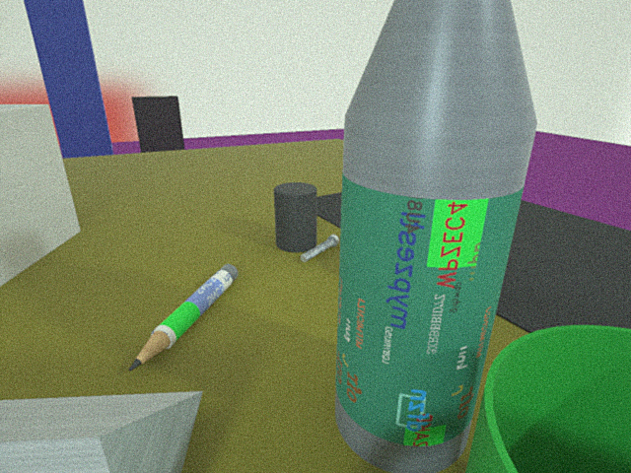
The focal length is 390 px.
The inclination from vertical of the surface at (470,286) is 0 degrees.
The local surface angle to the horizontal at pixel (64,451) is 90 degrees.
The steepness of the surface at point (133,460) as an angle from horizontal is 90 degrees.
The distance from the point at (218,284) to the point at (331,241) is 10.3 cm.
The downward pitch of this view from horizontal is 23 degrees.
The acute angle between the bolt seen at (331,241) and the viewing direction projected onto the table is 36 degrees.
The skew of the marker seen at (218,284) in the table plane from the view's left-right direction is 74 degrees.
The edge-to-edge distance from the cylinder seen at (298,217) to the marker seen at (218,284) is 5.3 cm.
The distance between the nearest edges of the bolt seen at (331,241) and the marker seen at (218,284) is 4.9 cm.
